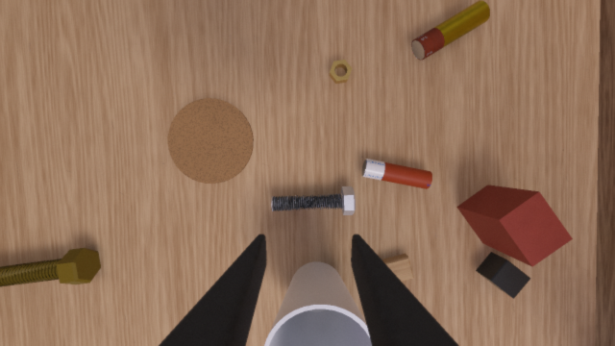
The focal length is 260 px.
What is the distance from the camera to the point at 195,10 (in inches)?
10.43

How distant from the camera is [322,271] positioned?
24.3 centimetres

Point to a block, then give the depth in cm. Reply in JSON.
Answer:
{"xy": [400, 266], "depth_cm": 26.2}

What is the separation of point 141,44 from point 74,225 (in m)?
0.200

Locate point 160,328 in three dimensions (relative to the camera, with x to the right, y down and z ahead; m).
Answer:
(-0.156, 0.165, 0.280)

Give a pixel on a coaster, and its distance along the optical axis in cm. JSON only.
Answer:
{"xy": [210, 140], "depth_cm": 26.7}

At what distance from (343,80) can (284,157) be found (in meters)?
0.096

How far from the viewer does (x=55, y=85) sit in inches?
10.61

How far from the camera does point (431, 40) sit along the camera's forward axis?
0.800ft

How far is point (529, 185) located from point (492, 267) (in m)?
0.094

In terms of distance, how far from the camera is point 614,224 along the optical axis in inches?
17.50

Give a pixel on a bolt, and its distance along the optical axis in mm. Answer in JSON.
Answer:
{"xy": [317, 202], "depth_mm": 255}

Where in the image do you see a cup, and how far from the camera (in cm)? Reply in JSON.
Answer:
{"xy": [318, 324], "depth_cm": 25.6}

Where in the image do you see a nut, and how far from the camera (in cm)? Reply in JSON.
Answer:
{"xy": [343, 65], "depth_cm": 25.9}

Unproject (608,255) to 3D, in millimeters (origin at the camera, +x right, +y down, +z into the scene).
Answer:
(521, 142, 455)

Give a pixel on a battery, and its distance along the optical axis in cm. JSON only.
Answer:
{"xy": [397, 174], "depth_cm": 25.2}

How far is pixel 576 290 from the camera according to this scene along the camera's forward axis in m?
0.274

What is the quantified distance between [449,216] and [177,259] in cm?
28.7

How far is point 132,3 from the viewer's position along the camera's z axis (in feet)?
0.870

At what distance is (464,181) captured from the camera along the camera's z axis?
0.886ft
